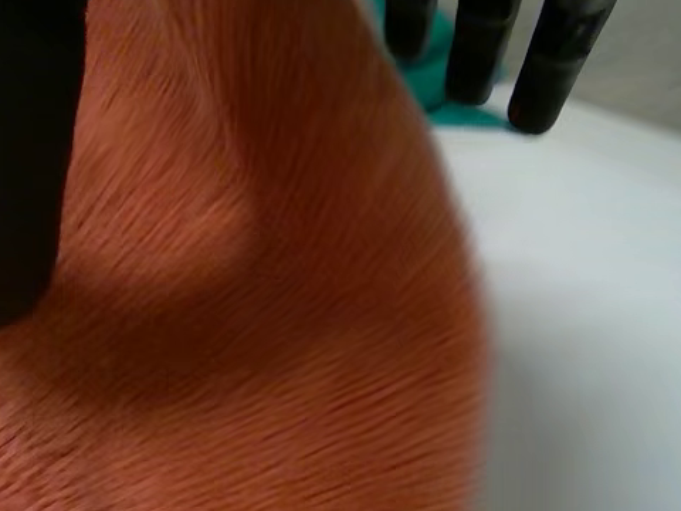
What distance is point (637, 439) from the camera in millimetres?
184

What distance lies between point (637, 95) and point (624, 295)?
1.329 feet

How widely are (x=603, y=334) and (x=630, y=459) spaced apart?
0.066 m

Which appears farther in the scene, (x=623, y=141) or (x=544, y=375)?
(x=623, y=141)

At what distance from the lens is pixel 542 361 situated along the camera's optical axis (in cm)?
21.2

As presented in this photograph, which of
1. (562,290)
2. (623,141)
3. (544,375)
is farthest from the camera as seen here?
(623,141)

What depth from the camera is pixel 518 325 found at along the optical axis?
9.04 inches

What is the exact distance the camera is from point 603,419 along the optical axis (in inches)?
7.47

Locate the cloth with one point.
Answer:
(250, 385)

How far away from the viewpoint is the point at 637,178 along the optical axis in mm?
419

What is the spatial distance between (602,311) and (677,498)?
0.094 metres

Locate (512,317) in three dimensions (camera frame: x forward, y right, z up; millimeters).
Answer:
(234, 70, -25)

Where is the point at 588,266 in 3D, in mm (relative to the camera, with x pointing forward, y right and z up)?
(282, 121, -5)

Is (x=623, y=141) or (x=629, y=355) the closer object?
(x=629, y=355)

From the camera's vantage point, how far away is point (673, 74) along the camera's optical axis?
1.810 feet

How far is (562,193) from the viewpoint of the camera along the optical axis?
1.199ft

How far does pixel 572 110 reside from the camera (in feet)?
1.976
